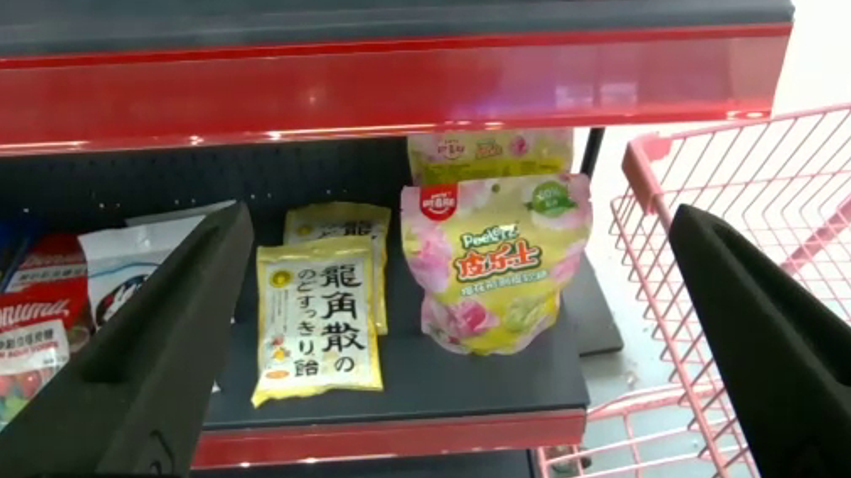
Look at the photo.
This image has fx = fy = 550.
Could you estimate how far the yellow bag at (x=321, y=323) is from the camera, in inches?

23.0 in

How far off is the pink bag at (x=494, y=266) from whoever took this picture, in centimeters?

50.7 cm

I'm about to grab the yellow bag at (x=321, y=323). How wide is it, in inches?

4.8 in

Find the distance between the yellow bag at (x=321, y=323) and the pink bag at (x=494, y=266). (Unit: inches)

7.8 in

